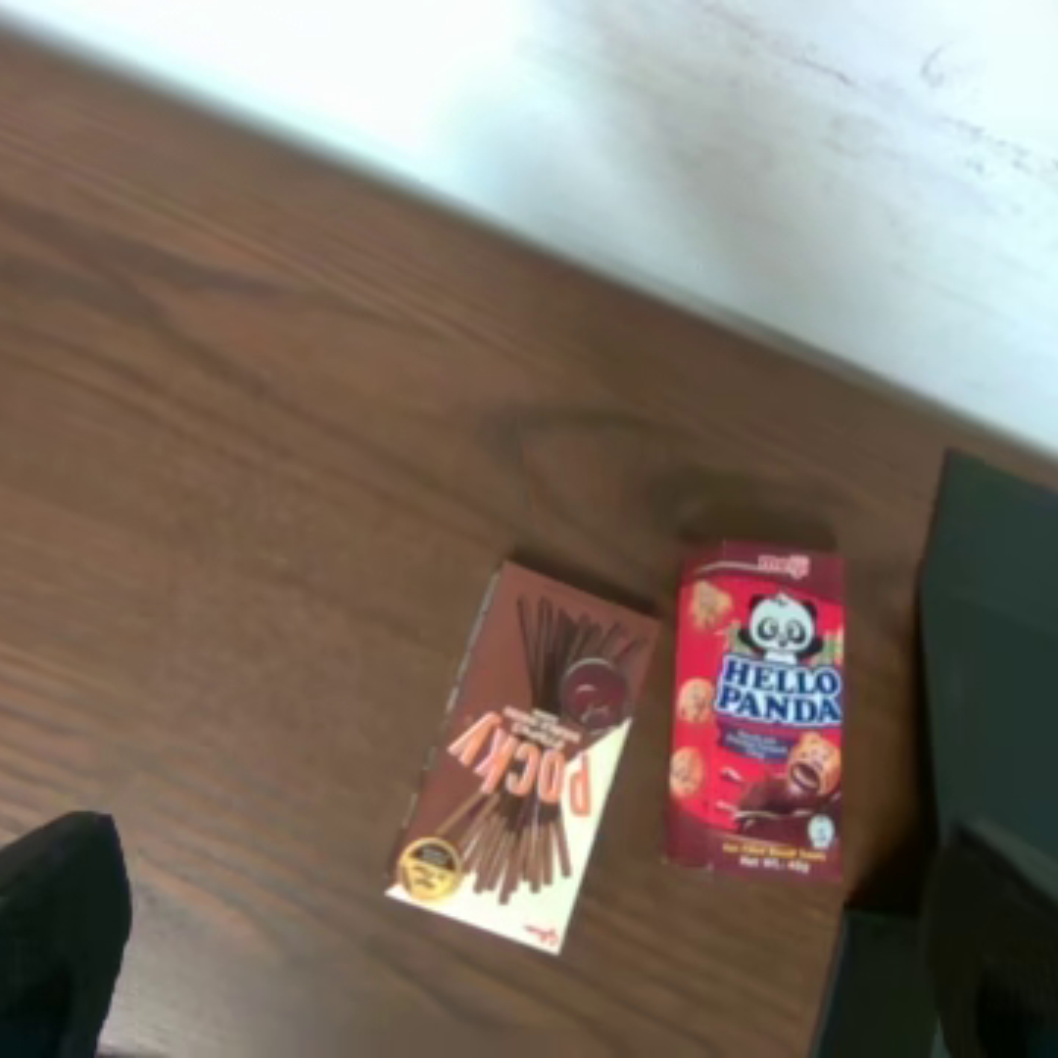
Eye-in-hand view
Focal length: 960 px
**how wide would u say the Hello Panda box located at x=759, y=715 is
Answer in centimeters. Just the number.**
7

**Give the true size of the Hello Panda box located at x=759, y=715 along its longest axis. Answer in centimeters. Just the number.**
14

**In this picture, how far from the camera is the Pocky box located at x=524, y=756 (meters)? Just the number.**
0.41

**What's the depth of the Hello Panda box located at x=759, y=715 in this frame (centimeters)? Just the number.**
41

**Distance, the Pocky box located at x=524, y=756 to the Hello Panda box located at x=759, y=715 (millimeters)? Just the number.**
103

